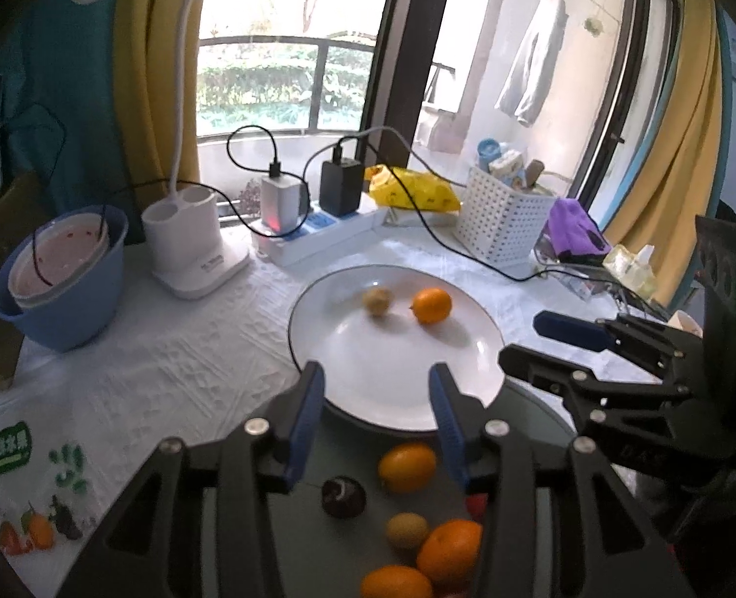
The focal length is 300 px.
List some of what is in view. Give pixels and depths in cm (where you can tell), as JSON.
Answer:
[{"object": "plate", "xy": [384, 376], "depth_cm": 22.8}, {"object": "round dark grey tray", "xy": [320, 561]}, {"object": "dark purplish fruit", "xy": [343, 496], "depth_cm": 14.0}]

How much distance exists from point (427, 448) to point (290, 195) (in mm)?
267

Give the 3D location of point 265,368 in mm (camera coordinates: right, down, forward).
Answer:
(-80, 54, 222)

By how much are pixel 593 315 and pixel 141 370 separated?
52.8 centimetres

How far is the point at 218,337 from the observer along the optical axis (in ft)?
0.767

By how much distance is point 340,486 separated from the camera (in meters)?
0.146

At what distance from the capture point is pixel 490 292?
1.109 ft

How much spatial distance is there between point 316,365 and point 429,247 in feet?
1.010

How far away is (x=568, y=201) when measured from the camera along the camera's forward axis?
51.4cm

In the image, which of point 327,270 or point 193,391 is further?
point 327,270

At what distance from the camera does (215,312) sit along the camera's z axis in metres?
0.253

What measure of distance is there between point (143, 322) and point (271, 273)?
0.475 ft

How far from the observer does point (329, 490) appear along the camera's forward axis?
14.5 centimetres

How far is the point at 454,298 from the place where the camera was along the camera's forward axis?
28.6cm

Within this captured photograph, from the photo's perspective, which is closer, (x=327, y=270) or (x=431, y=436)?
(x=431, y=436)

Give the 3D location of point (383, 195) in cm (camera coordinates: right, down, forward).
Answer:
(2.1, -14.1, 39.5)

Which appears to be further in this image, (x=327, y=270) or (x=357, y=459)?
(x=327, y=270)

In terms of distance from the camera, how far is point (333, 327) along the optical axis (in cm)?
25.4
